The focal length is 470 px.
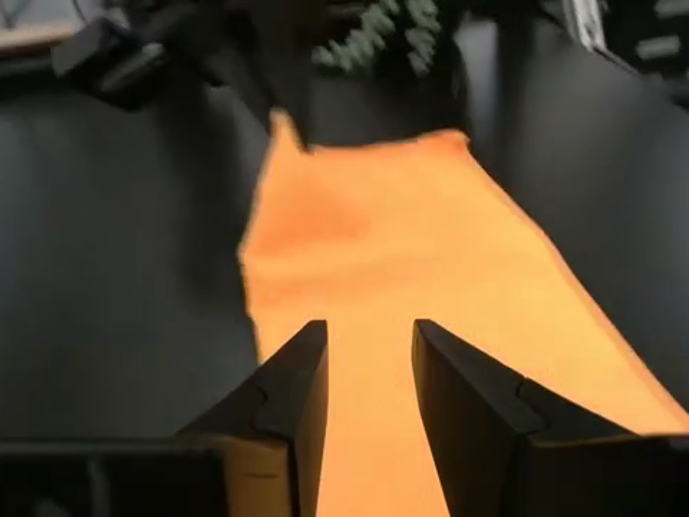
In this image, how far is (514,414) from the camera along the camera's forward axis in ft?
0.210

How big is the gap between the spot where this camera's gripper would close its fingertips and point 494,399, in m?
0.044

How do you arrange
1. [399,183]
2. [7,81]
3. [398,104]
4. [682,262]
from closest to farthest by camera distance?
[682,262] < [399,183] < [398,104] < [7,81]

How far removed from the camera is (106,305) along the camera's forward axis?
23.4cm

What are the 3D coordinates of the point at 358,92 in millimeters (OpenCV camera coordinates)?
(10, -128, 361)

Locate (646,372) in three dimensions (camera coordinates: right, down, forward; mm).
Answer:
(121, 46, 188)

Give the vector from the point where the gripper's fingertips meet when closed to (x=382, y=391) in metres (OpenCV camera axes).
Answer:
(0.009, 0.034, 0.081)

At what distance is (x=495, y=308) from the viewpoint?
21.5 cm

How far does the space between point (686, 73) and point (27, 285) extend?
2.283ft

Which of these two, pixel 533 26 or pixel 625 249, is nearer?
pixel 625 249

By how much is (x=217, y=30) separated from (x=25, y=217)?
0.596 ft

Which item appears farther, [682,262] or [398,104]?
[398,104]

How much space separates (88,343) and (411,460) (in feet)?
0.519

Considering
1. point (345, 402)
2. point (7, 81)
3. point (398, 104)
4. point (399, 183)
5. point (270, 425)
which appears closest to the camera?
point (270, 425)

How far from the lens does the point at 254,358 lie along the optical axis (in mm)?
206

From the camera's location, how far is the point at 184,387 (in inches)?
7.82

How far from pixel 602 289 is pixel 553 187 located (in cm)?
7.6

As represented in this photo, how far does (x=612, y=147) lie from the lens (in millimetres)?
290

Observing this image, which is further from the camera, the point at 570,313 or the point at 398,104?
the point at 398,104

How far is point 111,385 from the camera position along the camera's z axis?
201 mm

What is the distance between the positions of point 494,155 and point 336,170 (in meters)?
0.099

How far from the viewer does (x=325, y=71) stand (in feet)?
1.283

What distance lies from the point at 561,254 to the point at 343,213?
116 millimetres

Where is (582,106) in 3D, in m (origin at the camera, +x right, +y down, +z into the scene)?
(0.163, -0.104, 0.324)

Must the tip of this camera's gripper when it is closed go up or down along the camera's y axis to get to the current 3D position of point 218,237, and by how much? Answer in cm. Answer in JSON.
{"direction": "up", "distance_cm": 3.2}

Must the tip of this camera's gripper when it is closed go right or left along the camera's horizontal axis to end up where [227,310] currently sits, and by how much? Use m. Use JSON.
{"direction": "left", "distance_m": 0.064}

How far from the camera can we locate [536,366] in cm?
19.3
